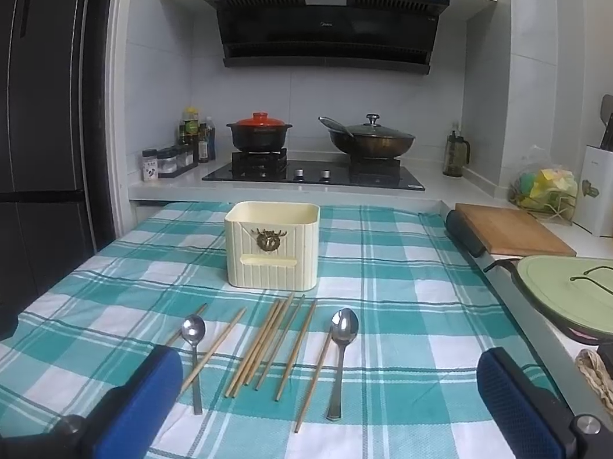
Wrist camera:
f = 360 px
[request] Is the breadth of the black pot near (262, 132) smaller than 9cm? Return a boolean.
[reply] False
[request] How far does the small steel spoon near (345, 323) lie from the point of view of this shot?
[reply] Roughly 50.2cm.
